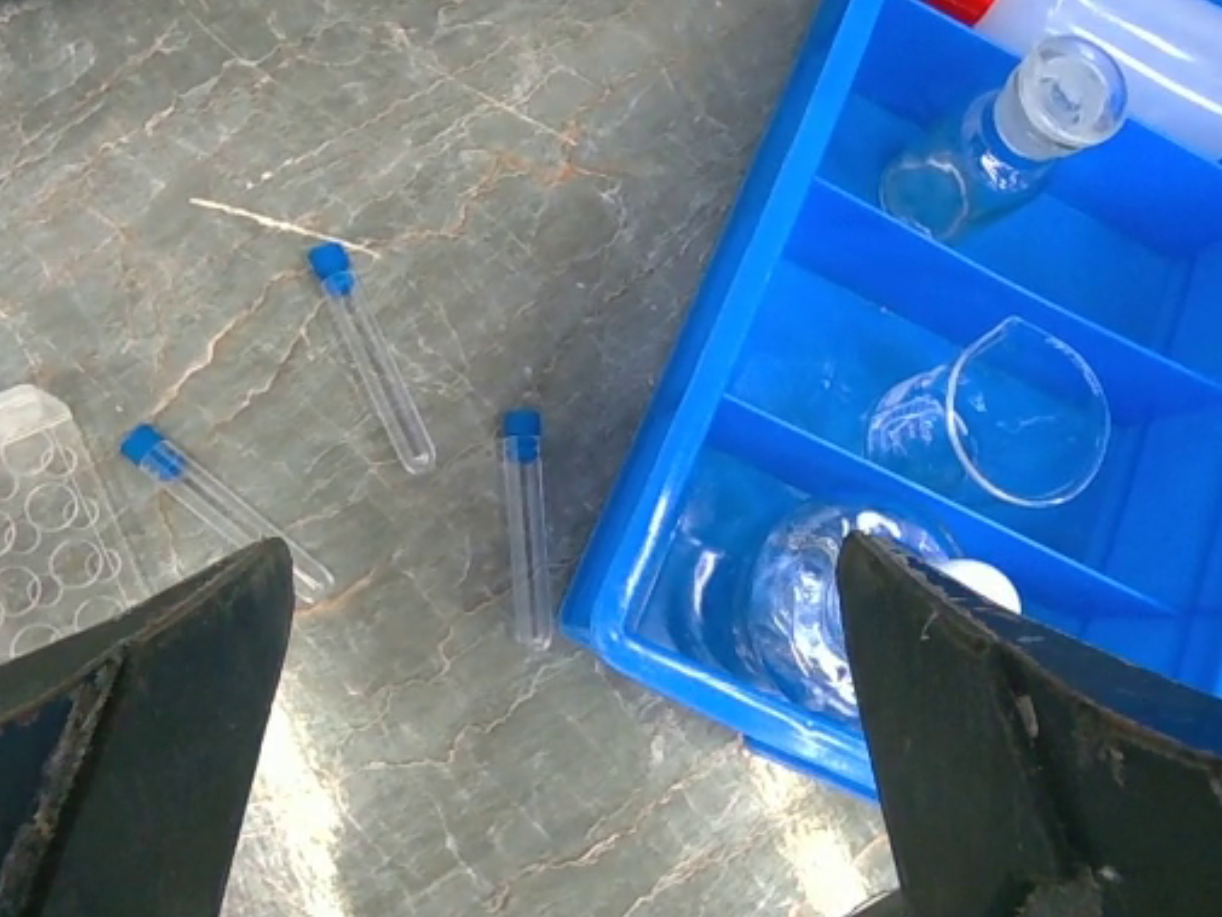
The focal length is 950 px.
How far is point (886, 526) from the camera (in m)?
0.32
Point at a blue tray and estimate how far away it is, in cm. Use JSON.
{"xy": [1177, 264], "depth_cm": 39.6}
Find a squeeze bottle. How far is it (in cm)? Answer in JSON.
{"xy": [1203, 71], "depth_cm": 35.8}
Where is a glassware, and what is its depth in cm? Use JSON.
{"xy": [983, 163], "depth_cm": 33.1}
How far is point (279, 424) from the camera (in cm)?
33.2
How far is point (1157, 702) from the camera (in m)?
0.08
